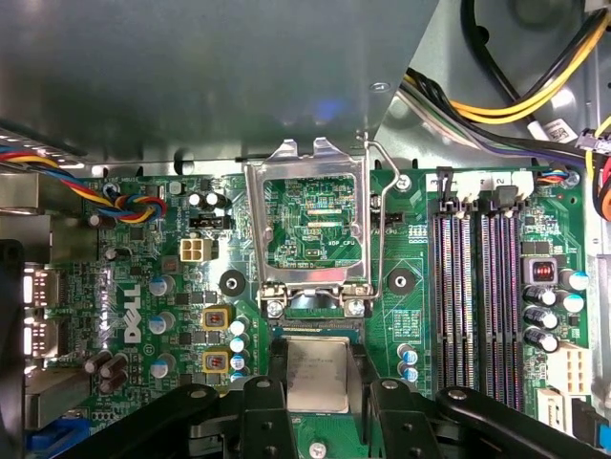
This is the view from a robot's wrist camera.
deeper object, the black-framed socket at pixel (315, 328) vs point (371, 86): the black-framed socket at pixel (315, 328)
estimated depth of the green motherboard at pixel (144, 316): 0.173 m
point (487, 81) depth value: 0.177 m
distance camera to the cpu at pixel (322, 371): 0.162 m
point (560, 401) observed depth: 0.154 m
